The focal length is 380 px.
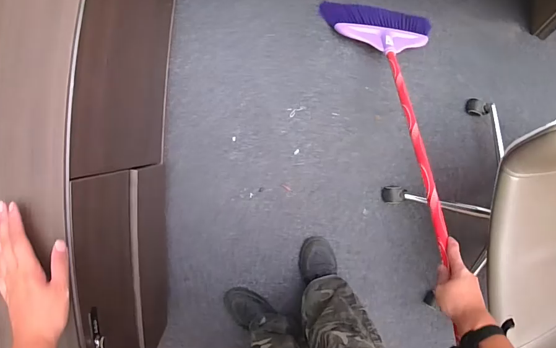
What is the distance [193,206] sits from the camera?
103.0cm

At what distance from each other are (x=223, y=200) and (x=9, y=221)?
705 millimetres

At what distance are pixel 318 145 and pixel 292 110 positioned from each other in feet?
0.399

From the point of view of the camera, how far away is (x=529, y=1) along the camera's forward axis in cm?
112.5

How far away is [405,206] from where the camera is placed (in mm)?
1109

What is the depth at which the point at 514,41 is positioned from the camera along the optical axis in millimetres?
1103

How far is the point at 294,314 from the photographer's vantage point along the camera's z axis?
1.078 m

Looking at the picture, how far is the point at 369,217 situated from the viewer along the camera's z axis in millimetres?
1102

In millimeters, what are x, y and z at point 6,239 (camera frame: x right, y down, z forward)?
(-318, 79, 358)

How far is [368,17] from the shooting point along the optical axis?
3.361 ft

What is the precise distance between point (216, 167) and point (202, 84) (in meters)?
0.233

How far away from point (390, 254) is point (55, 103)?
3.309 ft

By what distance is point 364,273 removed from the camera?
1115 millimetres

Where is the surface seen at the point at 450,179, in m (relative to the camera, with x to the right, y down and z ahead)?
(0.537, 0.019, 1.106)

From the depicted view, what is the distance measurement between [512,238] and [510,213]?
5.8 cm

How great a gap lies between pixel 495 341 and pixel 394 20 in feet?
3.007

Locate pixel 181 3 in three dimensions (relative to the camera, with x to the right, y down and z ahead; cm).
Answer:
(-28.5, -48.9, 100.2)

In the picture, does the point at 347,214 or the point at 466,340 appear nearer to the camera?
the point at 466,340

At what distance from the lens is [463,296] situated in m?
0.484

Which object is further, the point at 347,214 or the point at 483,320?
the point at 347,214
